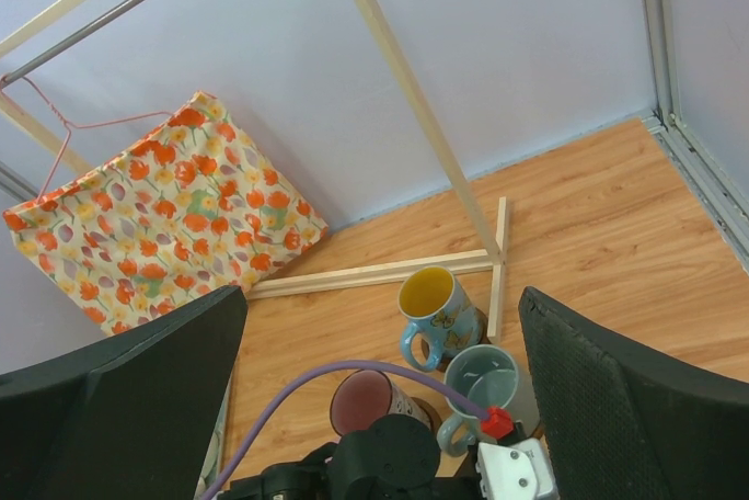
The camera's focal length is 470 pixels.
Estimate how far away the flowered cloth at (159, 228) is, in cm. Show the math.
True span ~ 41.4 cm
Edge pixels: (62, 289), (269, 162)
Span in pixels = sqrt((269 - 62)**2 + (289 - 162)**2) = 243 px
Depth = focal length * true span / span in pixels = 470 * 41.4 / 243 = 80.1 cm
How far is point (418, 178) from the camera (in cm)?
95.5
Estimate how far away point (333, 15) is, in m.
0.739
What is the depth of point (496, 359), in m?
0.577
